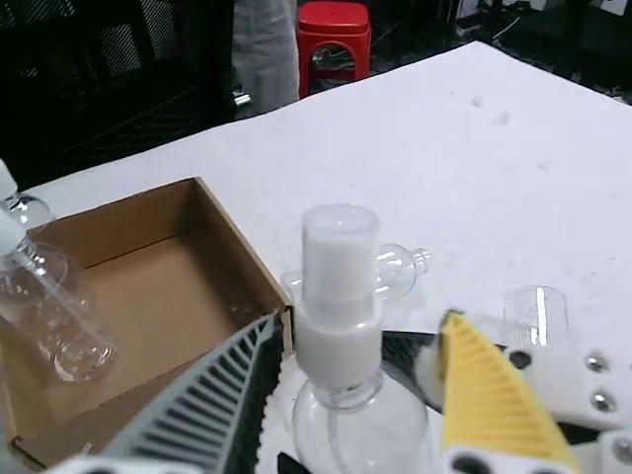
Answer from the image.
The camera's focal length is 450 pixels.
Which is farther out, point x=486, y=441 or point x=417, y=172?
Point x=417, y=172.

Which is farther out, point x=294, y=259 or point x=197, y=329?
Point x=294, y=259.

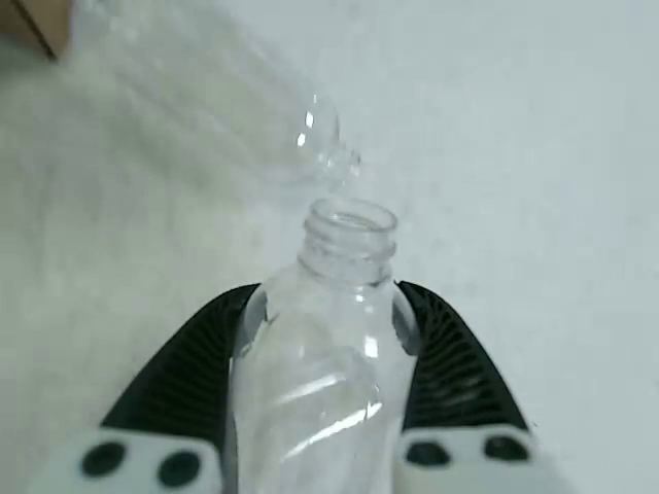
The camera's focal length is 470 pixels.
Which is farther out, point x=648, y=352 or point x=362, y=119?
Point x=648, y=352.

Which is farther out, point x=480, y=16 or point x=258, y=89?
Point x=480, y=16.

